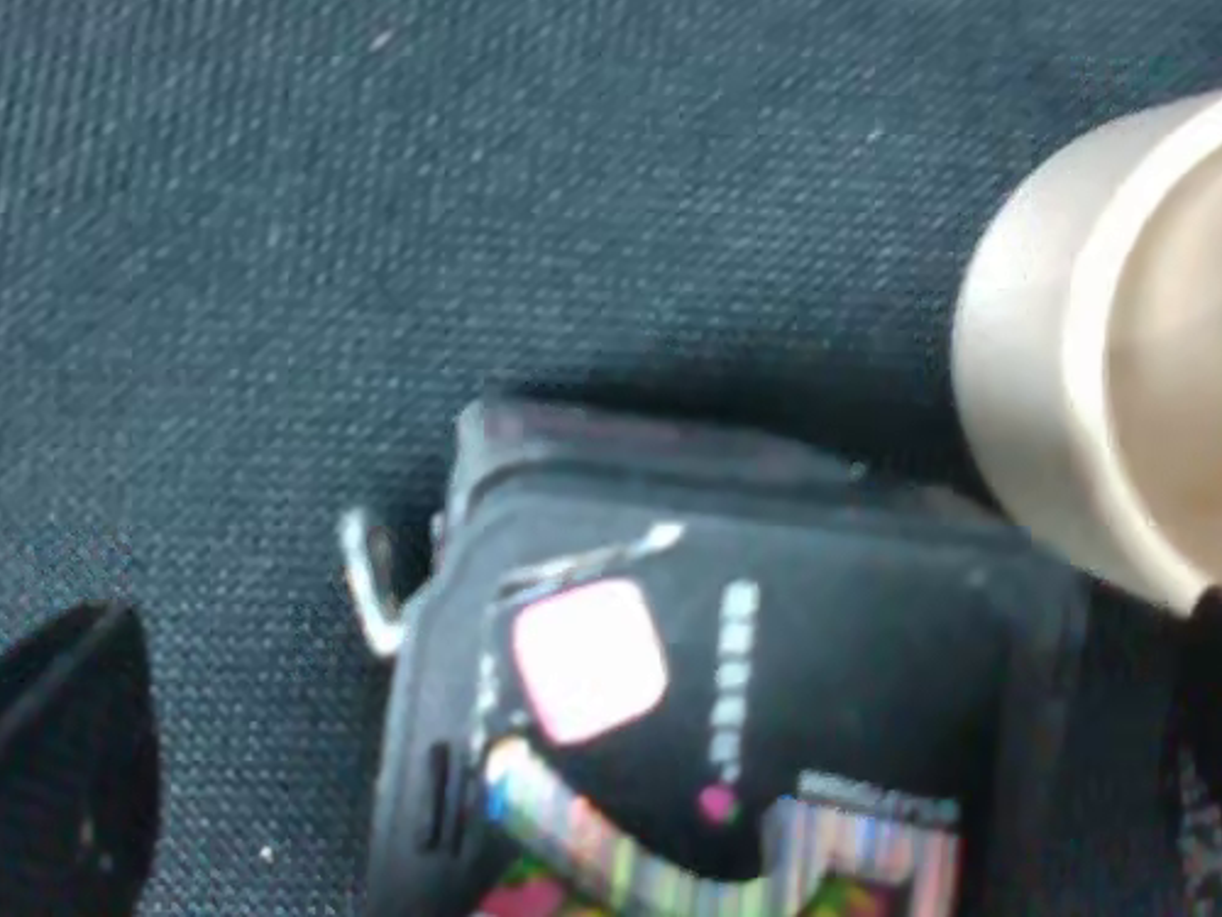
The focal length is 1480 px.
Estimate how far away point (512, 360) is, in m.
0.169
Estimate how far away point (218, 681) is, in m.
0.167
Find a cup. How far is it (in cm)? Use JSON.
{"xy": [1169, 319], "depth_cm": 17.5}
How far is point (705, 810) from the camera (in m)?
0.097
